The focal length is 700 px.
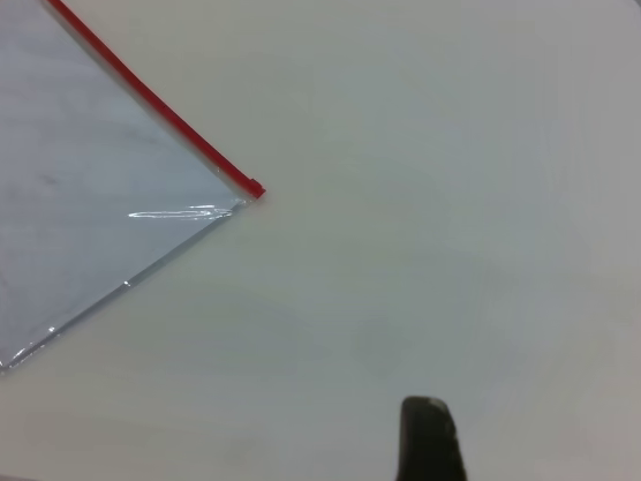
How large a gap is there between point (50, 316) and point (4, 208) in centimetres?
10.5

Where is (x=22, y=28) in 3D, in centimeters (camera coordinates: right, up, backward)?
(-27.1, 19.3, -64.3)

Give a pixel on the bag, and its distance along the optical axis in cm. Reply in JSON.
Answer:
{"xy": [70, 189], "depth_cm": 55.2}

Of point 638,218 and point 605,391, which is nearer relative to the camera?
point 605,391

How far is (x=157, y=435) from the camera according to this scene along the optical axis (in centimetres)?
45.4

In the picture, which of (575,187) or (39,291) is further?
(575,187)

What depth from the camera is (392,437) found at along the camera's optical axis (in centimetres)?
46.4

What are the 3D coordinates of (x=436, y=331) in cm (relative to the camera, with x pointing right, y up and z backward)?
(8.4, -6.6, -50.9)

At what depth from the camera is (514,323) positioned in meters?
0.516

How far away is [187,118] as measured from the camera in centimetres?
60.1

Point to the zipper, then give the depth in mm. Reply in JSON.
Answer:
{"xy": [142, 92], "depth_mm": 610}

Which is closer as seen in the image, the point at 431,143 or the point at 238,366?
the point at 238,366

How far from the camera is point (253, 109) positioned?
2.008ft

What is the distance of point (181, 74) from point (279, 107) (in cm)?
9.5

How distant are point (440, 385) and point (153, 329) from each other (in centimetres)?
20.5

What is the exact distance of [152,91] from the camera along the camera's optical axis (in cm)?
61.3

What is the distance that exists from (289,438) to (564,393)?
192 millimetres

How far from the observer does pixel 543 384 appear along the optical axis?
0.491m

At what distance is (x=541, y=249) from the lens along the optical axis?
1.816 ft
